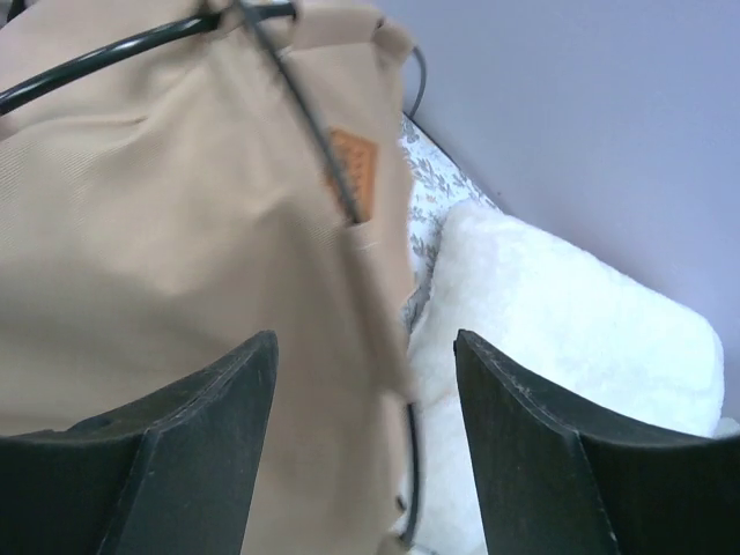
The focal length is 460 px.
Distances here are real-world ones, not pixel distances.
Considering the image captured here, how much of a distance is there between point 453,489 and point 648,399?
0.775 feet

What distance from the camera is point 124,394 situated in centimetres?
19.1

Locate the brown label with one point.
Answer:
(353, 174)

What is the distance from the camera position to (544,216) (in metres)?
0.589

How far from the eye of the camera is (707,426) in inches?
18.15

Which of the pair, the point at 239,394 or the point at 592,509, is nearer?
the point at 592,509

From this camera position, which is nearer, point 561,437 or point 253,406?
point 561,437

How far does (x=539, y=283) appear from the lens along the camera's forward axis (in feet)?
1.466

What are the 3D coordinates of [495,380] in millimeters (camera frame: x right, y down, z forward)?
(29, 23, 104)

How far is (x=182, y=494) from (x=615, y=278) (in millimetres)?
506

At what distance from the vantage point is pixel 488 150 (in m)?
0.588

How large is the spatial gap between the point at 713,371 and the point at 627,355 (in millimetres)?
107

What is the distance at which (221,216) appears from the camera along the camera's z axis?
0.180 m

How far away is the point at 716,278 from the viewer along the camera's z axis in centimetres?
48.1

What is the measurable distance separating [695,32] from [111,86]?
436mm

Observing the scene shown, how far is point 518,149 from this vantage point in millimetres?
555

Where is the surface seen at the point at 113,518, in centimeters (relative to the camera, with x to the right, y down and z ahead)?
(-3.4, 3.2, 6.0)

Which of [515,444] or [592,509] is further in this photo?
[515,444]
